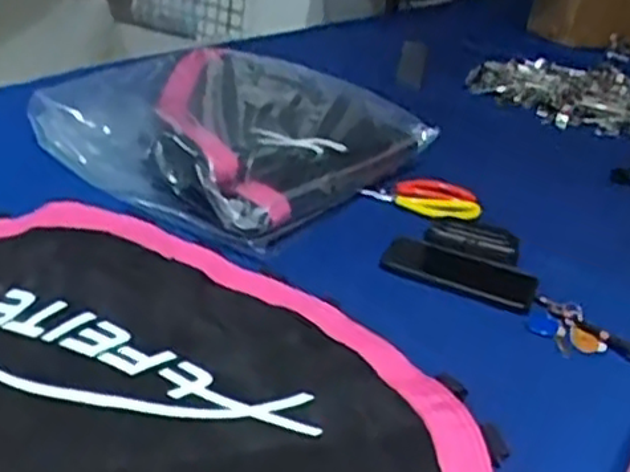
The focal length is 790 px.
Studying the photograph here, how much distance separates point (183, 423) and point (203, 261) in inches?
8.98

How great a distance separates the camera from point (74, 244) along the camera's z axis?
2.614 feet

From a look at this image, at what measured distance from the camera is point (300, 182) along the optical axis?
94.5cm

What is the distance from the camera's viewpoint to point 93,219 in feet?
2.67

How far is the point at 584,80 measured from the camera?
1.59 metres

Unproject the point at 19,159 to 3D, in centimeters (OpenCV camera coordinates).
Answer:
(-37.8, -9.7, 100.3)

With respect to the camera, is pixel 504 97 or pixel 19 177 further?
pixel 504 97

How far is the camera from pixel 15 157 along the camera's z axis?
100.5cm

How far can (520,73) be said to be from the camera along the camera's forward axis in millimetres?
1520

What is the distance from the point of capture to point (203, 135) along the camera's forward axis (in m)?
0.88

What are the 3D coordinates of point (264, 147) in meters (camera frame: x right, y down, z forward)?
(-0.060, -0.105, 0.940)

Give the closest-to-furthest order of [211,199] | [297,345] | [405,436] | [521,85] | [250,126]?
[405,436] < [297,345] < [211,199] < [250,126] < [521,85]

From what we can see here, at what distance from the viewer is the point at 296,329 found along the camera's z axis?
0.75 metres

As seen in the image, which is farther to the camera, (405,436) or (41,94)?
(41,94)

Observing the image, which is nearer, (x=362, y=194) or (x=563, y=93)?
(x=362, y=194)

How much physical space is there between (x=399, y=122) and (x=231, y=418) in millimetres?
563

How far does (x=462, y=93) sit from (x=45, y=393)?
46.53 inches

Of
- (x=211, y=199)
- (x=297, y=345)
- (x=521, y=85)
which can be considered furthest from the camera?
(x=521, y=85)

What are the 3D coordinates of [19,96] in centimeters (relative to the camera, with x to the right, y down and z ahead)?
(-38.2, -18.1, 101.4)

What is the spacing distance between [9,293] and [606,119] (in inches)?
50.47

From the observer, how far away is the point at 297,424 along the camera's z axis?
0.63 m

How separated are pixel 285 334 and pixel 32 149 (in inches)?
18.64

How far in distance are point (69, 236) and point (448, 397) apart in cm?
41.1
